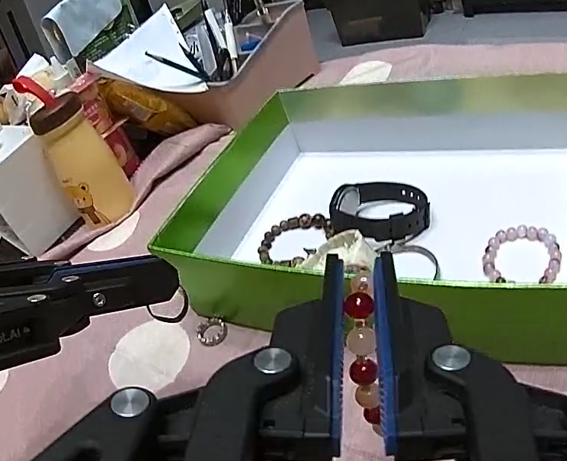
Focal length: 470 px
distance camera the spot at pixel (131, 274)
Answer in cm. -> 18.9 centimeters
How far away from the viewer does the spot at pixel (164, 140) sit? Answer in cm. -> 60.4 centimeters
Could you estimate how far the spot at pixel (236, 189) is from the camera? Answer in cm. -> 38.5 centimeters
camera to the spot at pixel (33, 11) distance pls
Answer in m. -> 3.040 meters
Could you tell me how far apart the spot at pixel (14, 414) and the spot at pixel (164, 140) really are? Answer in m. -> 0.396 meters
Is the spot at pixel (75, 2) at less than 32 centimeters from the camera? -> No
